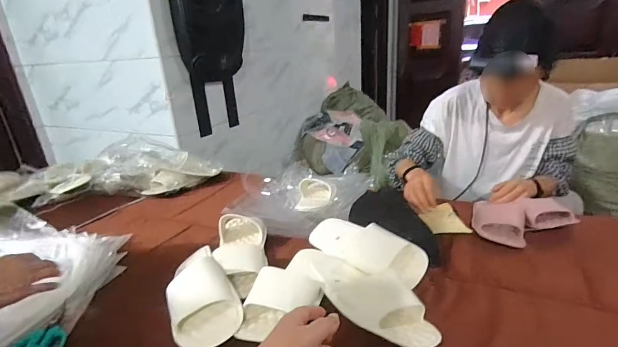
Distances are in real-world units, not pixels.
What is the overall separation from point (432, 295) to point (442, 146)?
0.635m

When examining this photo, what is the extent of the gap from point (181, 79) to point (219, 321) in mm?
1684

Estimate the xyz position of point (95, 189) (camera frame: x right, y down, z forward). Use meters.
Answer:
(-0.689, 0.053, 1.156)

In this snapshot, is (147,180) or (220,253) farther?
(147,180)

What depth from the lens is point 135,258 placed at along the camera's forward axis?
2.602 ft

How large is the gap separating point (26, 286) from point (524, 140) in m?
1.243

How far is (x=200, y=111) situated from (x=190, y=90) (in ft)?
0.451

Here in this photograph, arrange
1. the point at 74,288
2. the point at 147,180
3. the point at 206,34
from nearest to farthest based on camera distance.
the point at 74,288 < the point at 147,180 < the point at 206,34

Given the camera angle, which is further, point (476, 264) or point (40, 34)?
point (40, 34)

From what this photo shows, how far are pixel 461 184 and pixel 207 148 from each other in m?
1.542

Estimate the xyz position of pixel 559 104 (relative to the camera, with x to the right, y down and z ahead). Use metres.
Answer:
(0.718, -0.197, 1.014)

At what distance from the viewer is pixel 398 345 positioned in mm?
498

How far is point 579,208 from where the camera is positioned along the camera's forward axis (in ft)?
6.230

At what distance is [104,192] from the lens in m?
1.181

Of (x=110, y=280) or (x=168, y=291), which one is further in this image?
(x=110, y=280)

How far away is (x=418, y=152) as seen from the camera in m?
1.133

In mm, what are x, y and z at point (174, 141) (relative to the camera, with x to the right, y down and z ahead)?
(-749, -176, 2003)

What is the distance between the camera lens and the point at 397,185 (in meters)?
1.101

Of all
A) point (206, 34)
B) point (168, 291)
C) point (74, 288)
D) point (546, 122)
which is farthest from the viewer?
point (206, 34)

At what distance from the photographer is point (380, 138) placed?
2159 mm

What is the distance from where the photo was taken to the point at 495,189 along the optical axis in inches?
36.41

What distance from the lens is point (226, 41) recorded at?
2.080 metres

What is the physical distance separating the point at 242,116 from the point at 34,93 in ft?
4.382
